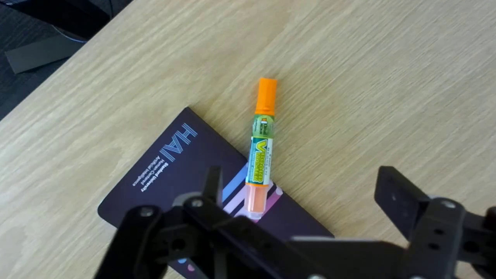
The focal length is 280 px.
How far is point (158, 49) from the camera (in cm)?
26.3
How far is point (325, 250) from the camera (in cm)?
9.1
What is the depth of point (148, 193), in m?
0.276
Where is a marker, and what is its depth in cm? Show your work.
Location: (262, 131)
Edges: (250, 147), (271, 149)
Apparent size = sqrt((271 - 250)^2 + (149 - 147)^2) = 21 px
Actual size: about 2.0 cm
Depth = focal length * actual size / apparent size = 280 * 2.0 / 21 = 26.7 cm
